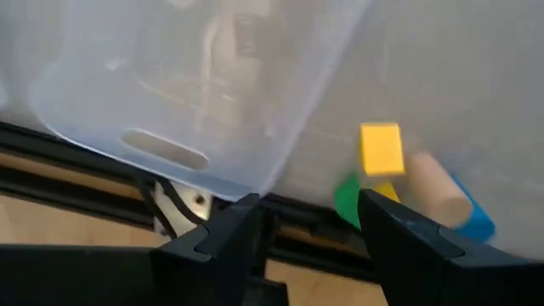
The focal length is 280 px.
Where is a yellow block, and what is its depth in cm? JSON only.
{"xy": [382, 161], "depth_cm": 21.9}
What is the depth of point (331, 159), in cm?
25.2
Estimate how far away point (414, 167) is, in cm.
22.9
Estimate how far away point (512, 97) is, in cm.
21.1
